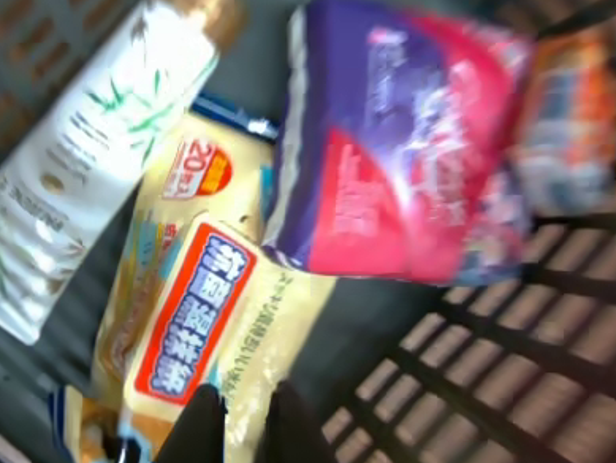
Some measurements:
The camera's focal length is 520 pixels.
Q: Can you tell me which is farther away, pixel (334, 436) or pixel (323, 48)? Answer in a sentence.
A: Pixel (334, 436) is the more distant one.
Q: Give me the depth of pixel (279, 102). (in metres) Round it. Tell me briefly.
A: 0.30 m.
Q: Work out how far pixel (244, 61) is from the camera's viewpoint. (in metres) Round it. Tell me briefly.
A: Close to 0.29 m.
